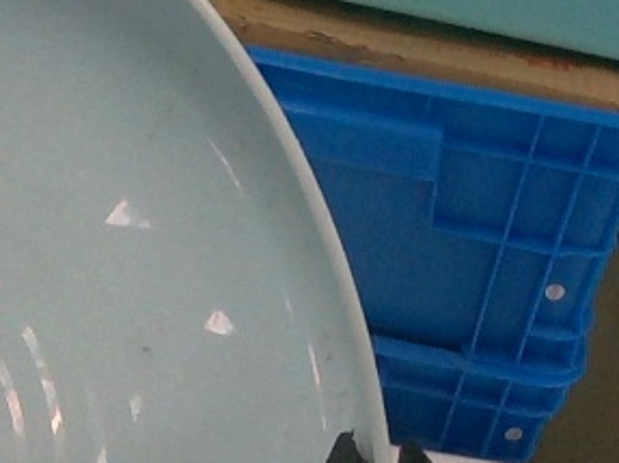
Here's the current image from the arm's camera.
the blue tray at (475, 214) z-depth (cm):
44.5
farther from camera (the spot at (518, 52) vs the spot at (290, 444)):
spot at (518, 52)
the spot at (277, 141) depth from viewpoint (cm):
9.3
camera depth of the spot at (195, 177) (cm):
11.2
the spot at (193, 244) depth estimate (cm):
11.2
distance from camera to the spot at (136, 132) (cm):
11.5
